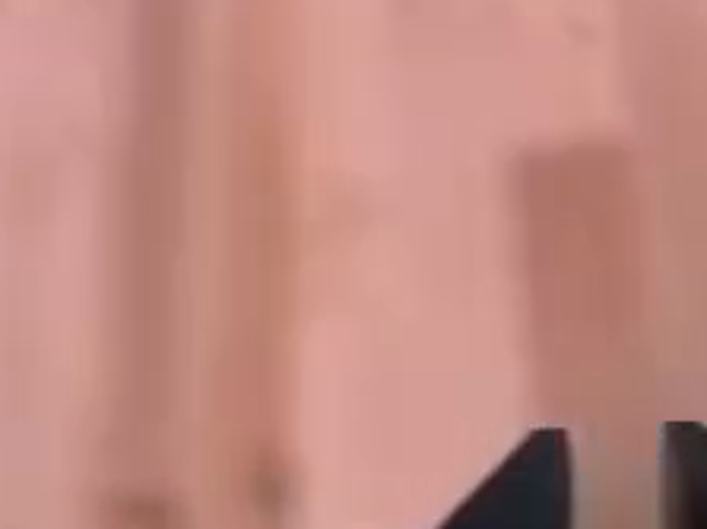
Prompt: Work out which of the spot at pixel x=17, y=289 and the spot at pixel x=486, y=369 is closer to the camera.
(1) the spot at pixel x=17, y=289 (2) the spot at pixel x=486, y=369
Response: (2)

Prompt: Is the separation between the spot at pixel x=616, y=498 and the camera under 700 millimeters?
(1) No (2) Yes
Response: (2)

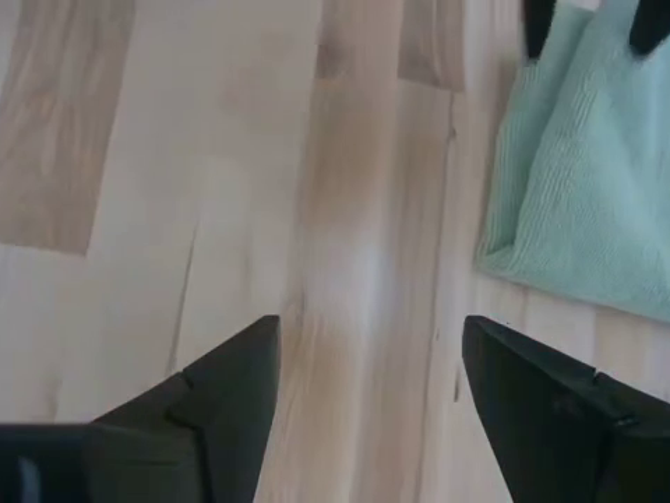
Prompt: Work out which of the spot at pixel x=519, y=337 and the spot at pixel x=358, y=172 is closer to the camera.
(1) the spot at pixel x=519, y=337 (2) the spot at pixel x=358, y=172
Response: (1)

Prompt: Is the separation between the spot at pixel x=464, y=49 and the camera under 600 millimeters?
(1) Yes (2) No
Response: (1)

